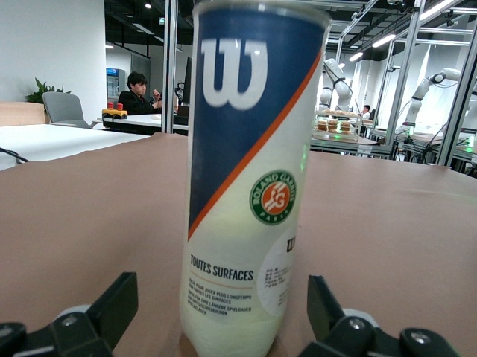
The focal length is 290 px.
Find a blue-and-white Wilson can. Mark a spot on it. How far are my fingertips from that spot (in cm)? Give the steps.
Where the fingertips would meet: pixel (222, 290), depth: about 16.4 cm
Blue-and-white Wilson can: pixel (258, 53), depth: about 12.4 cm
Forward = object depth - fingertip depth = 12.4 - 16.4 = -4.0 cm
Right of the fingertips: about 1.8 cm
Down from the fingertips: about -11.7 cm
Distance = sqrt(forward^2 + right^2 + down^2) = sqrt((-4.0)^2 + 1.8^2 + (-11.7)^2) = 12.5 cm
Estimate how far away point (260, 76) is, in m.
0.127
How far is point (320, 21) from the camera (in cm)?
12.9
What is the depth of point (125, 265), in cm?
28.5
